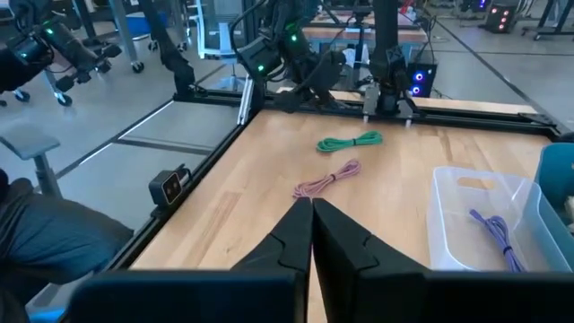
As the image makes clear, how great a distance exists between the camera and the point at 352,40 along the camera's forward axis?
1876 millimetres

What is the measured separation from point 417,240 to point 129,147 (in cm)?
234.1

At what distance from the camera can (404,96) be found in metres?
0.740

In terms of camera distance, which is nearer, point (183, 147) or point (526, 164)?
point (526, 164)

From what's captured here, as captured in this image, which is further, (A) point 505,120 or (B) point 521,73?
(B) point 521,73

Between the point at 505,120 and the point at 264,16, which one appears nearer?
the point at 264,16

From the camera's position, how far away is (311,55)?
57.1 cm

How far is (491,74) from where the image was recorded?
3.511 m

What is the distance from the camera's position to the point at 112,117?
2715 millimetres

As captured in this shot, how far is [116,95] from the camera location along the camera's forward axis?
126.14 inches

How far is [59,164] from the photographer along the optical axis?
208.4cm

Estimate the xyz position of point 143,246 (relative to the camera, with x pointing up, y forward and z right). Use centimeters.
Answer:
(-12.8, 43.5, -21.6)

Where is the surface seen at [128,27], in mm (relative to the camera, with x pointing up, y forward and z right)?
(1710, 3690, -2020)

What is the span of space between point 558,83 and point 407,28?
2.687 meters

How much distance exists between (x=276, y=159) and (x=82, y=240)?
39.3cm

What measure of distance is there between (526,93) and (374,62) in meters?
3.296

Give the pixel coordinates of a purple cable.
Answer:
(498, 235)

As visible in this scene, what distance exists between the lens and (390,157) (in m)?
0.622
